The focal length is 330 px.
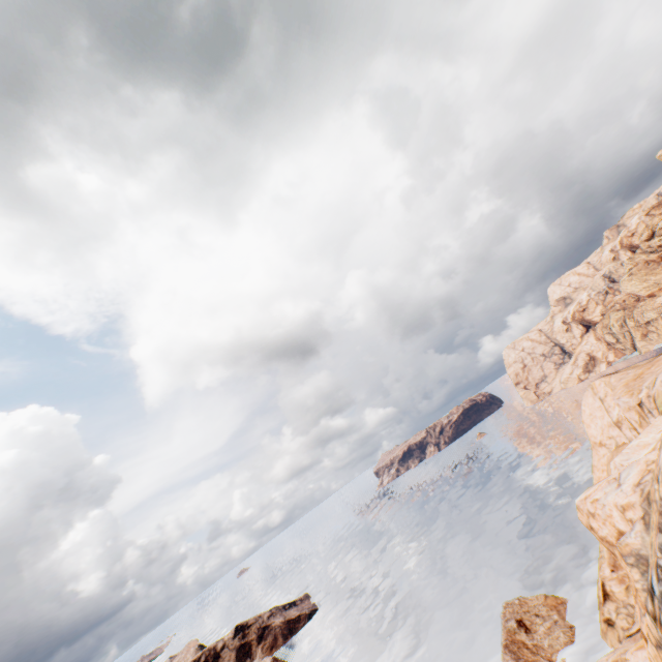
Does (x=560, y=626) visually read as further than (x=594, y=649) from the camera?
Yes

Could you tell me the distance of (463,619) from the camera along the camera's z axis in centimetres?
4934

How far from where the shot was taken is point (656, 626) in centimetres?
1127

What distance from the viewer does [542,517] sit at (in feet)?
199

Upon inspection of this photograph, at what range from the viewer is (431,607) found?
2258 inches

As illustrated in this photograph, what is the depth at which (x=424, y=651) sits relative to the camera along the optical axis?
159ft

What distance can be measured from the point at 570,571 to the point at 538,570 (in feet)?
17.7

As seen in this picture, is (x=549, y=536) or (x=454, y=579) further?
(x=454, y=579)

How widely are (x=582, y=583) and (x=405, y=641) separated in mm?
29480

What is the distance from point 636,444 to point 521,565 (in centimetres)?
4318

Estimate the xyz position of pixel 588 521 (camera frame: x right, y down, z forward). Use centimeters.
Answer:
(1314, 976, 1692)

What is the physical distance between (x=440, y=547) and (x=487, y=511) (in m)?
14.1

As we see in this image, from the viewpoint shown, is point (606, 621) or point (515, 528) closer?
point (606, 621)

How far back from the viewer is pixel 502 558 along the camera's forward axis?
188 ft

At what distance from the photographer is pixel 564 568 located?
149ft

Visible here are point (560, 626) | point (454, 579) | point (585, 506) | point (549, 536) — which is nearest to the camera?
point (585, 506)

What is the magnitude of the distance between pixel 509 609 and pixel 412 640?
19.5 m

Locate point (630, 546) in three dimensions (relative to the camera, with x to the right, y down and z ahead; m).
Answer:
(11.42, 8.23, 12.62)

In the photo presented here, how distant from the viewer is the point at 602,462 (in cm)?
3669

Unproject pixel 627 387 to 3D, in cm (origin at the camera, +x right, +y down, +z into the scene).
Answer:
(2630, 500, 2938)

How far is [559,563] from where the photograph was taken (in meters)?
47.1

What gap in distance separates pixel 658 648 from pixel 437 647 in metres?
49.3

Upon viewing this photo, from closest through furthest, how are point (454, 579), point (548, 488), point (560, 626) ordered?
point (560, 626)
point (454, 579)
point (548, 488)
